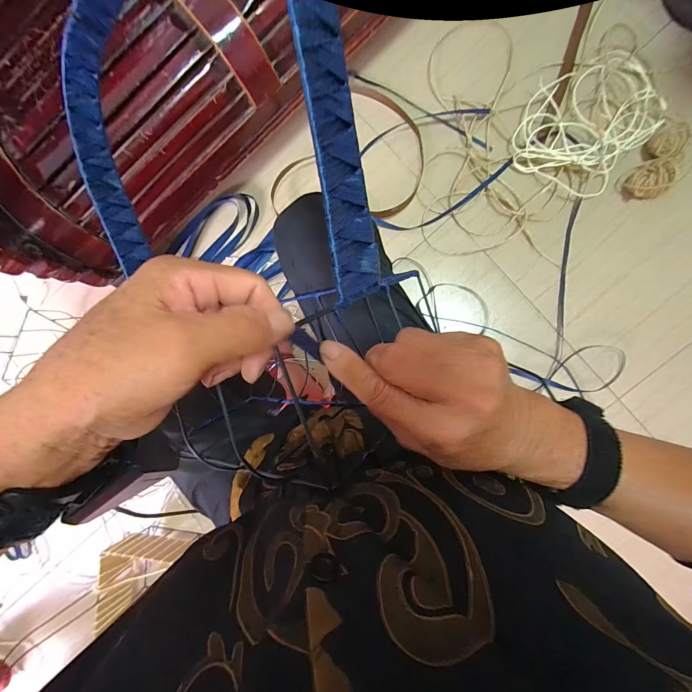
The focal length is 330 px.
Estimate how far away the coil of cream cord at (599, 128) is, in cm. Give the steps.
Edges: (631, 52), (522, 174)
Actual span ≈ 38.4 cm
Apparent span = √((631 - 522)² + (174 - 52)²) = 164 px
Depth = focal length · actual span / apparent span = 330 · 38.4 / 164 = 77.3 cm
